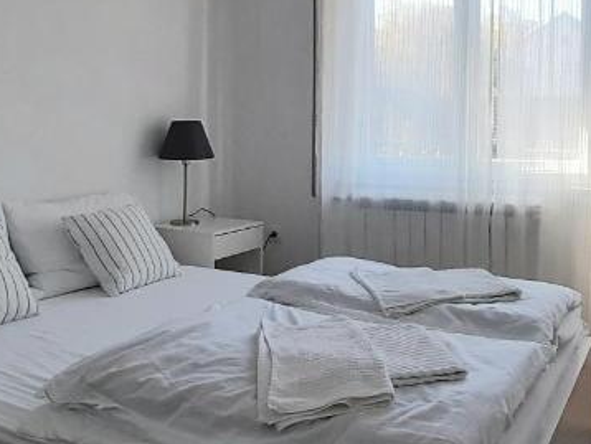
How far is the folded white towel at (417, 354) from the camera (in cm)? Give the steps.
Opposite edges: (356, 321), (464, 376)
Real span ≈ 32.0 cm
Apparent span = √((464 − 356)² + (376 − 321)²) = 121 px
Focal length ≈ 690 px
Depth = focal length × real span / apparent span = 690 × 32.0 / 121 = 182.5 cm
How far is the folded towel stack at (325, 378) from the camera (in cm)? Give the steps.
Opposite edges: (256, 385), (394, 385)
Real span ≈ 31.8 cm
Apparent span = 394 − 256 = 138 px
Depth = focal length × real span / apparent span = 690 × 31.8 / 138 = 159.0 cm
